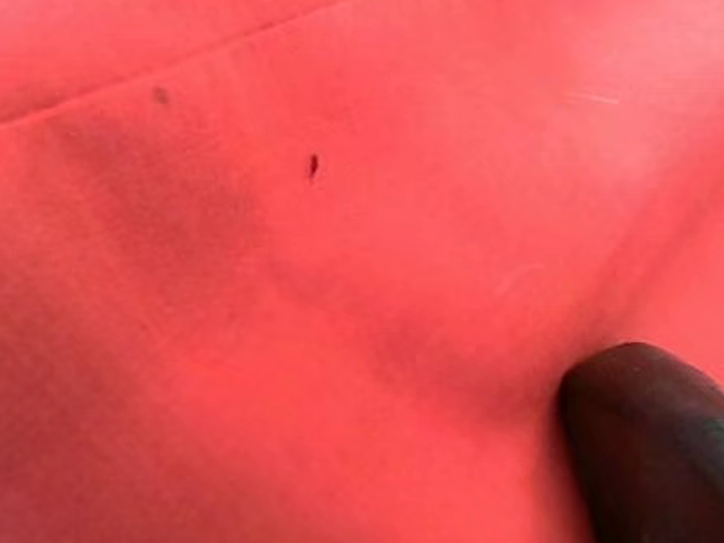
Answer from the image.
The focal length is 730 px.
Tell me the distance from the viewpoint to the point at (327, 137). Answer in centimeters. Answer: 7.5 cm
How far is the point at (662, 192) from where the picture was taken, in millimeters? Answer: 103 mm
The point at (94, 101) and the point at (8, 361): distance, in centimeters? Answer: 2.2 cm
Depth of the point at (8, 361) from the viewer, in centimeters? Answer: 5.4 cm
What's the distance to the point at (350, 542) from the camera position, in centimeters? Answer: 6.5 cm
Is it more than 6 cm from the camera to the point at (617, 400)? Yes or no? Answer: Yes
